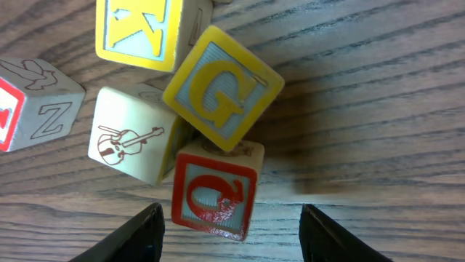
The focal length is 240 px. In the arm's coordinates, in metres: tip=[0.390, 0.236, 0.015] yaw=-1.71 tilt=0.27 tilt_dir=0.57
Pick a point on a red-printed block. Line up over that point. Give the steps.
Red-printed block: at (216, 173)
Going straight down, the gripper lands at: (229, 216)
Error right in the picture ≈ -0.003 m
Error up in the picture ≈ 0.022 m
Picture right, in the arm's axes = (cos(yaw), sin(yaw)) = (cos(-1.71), sin(-1.71)) = (-0.139, -0.990)
Picture up, in the arm's axes = (-sin(yaw), cos(yaw)) = (0.990, -0.139)
Move = error right × picture right + error up × picture up = -0.003 × (-0.139, -0.990) + 0.022 × (0.990, -0.139) = (0.022, 0.000) m
New position = tip + move = (0.390, 0.236) + (0.022, 0.000) = (0.412, 0.236) m
Length of the move = √(0.022² + 0.000²) = 0.022 m
Lined up already (within 0.02 m)? 0.022 ≥ 0.02, so no
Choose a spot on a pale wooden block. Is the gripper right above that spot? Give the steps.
Pale wooden block: at (41, 94)
Going straight down, the gripper lands at: (229, 216)
Error right in the picture ≈ -0.079 m
Error up in the picture ≈ 0.047 m
Picture right, in the arm's axes = (cos(yaw), sin(yaw)) = (cos(-1.71), sin(-1.71)) = (-0.139, -0.990)
Picture up, in the arm's axes = (-sin(yaw), cos(yaw)) = (0.990, -0.139)
Move = error right × picture right + error up × picture up = -0.079 × (-0.139, -0.990) + 0.047 × (0.990, -0.139) = (0.058, 0.072) m
New position = tip + move = (0.390, 0.236) + (0.058, 0.072) = (0.448, 0.308) m
Length of the move = √(0.058² + 0.072²) = 0.092 m
Lined up (within 0.02 m)? 0.092 ≥ 0.02, so no
